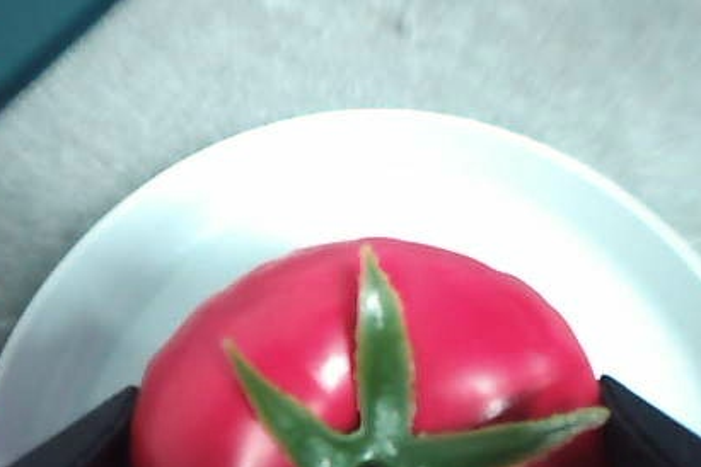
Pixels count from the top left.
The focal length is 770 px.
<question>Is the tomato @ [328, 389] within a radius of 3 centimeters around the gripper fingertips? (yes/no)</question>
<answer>yes</answer>
